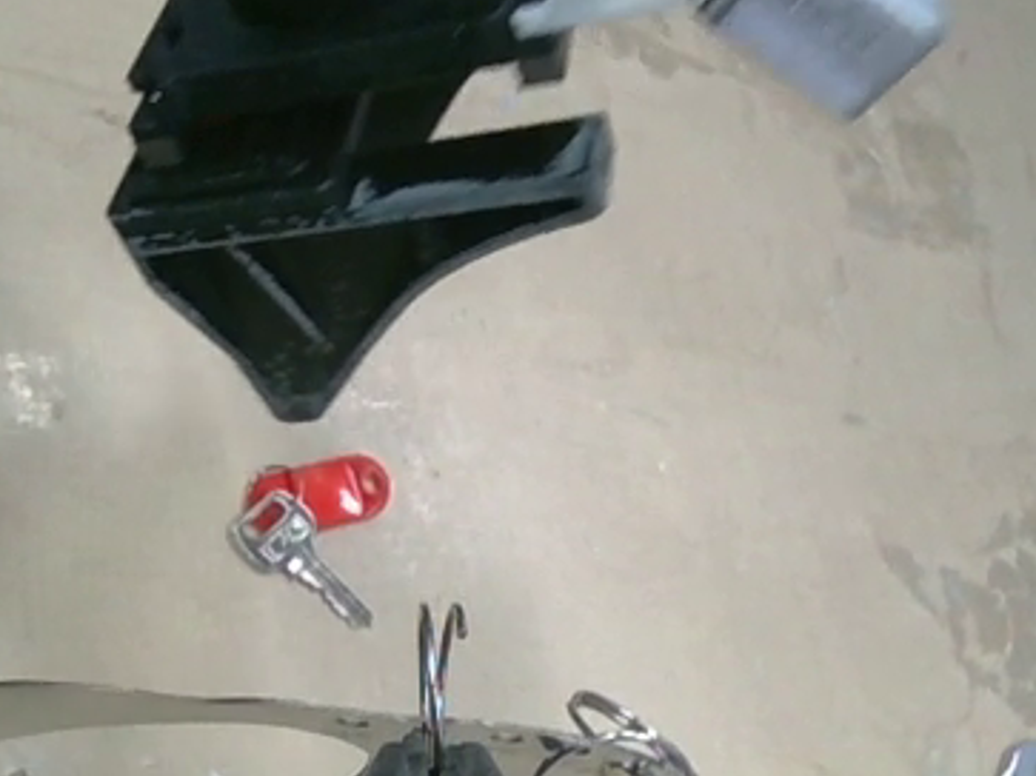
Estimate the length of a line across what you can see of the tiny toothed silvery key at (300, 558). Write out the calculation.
Physical size ~ 5.4 cm
Opposite edges: (249, 507), (368, 626)
Size in pixels = sqrt((368 - 249)**2 + (626 - 507)**2) = 168 px
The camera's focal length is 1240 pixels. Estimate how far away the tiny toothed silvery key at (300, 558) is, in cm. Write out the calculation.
Distance = focal length * physical size / size in pixels = 1240 * 5.4 / 168 = 39.9 cm
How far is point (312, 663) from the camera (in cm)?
38.6
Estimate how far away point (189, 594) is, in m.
0.38
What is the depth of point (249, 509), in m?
0.40
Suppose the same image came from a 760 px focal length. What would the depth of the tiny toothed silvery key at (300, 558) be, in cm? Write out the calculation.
Distance = focal length * physical size / size in pixels = 760 * 5.4 / 168 = 24.4 cm
